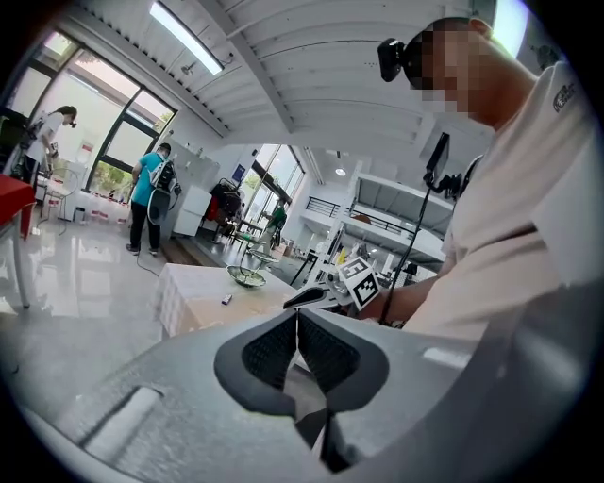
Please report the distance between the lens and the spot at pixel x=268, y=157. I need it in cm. Close to 474.6 centimetres.
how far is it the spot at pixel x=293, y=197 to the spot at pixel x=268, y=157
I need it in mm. About 2542 millimetres.
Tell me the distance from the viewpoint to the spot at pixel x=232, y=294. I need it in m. 0.603 metres from the camera.
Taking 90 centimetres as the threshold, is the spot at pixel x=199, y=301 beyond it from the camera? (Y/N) N
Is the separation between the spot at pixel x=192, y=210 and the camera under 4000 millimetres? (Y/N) Y
